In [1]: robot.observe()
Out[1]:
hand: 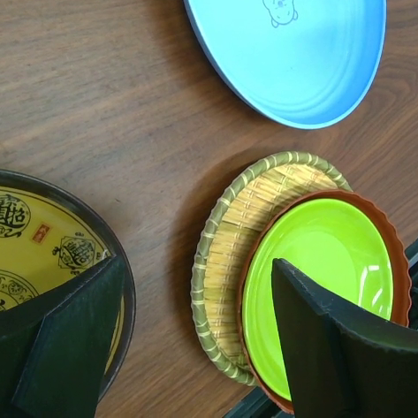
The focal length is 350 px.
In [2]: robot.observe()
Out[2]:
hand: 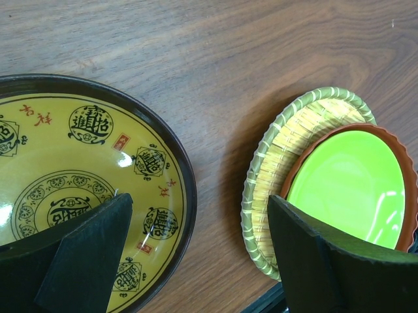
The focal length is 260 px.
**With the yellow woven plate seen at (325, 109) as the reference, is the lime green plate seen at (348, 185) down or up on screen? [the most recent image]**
down

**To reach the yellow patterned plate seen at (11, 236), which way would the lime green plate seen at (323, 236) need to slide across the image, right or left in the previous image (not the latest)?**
left

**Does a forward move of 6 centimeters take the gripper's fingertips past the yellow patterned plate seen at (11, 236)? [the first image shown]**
yes

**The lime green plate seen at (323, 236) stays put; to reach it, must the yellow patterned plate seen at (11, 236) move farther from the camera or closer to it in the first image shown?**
farther

